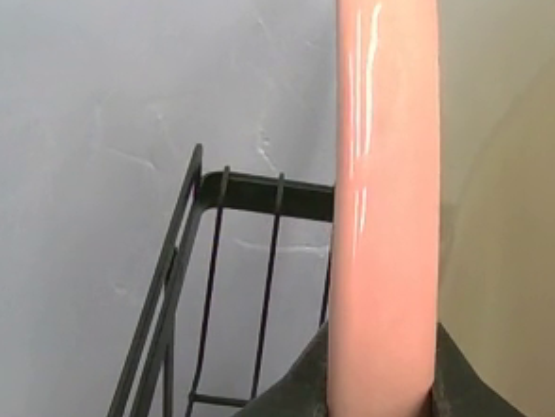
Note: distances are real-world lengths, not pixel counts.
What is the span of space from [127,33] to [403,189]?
0.891 ft

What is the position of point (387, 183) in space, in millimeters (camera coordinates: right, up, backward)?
(15, 3, -100)

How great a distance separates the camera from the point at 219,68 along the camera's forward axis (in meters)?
0.367

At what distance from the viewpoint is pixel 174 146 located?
385 mm

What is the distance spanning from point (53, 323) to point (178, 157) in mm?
124

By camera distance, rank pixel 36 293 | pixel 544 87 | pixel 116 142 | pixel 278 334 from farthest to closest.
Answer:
1. pixel 278 334
2. pixel 36 293
3. pixel 116 142
4. pixel 544 87

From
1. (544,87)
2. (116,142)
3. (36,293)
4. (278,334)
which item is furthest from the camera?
(278,334)

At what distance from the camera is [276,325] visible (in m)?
0.474

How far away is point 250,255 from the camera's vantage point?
438 mm

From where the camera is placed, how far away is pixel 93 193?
1.282 feet

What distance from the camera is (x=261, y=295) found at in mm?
458

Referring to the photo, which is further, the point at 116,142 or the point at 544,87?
the point at 116,142

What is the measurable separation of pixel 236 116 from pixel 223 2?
5.9 cm

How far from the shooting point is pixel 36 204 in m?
0.387

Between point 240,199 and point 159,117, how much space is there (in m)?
0.103

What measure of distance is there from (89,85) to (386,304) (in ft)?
0.932

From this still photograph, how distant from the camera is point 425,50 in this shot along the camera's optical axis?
100mm

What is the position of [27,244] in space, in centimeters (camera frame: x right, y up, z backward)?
(-12.5, -1.9, -39.9)

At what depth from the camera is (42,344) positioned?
1.440 ft

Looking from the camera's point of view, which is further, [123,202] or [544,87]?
[123,202]

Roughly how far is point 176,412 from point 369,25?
42.9 cm

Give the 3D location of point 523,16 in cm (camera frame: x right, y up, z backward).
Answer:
(5.6, 4.4, -16.3)
